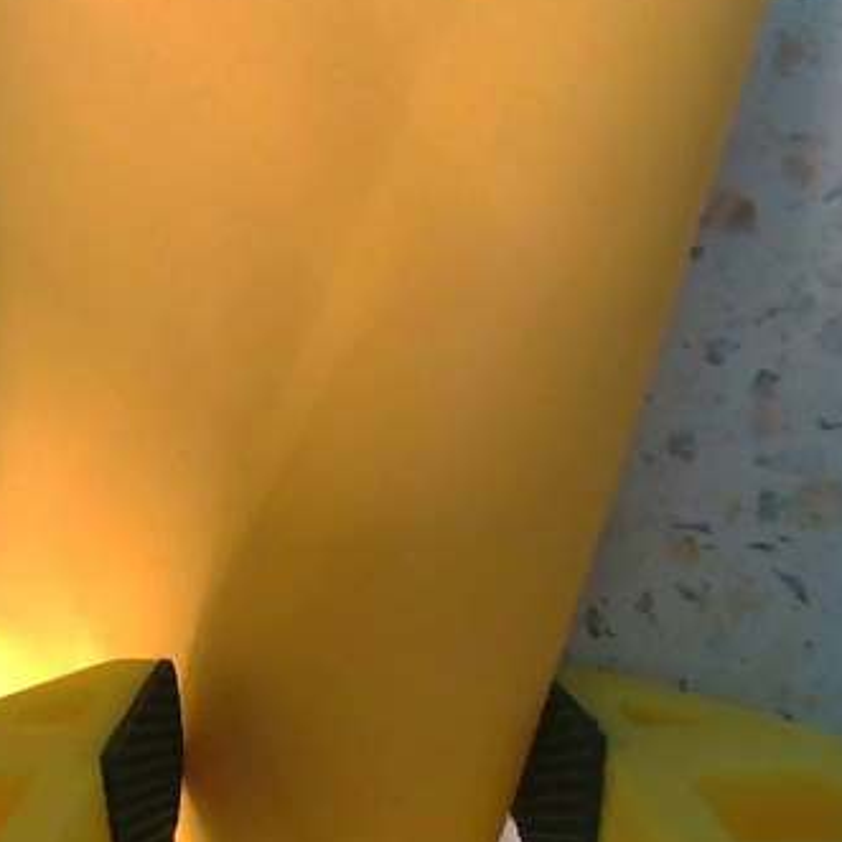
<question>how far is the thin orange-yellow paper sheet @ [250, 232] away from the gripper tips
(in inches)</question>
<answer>2 in</answer>
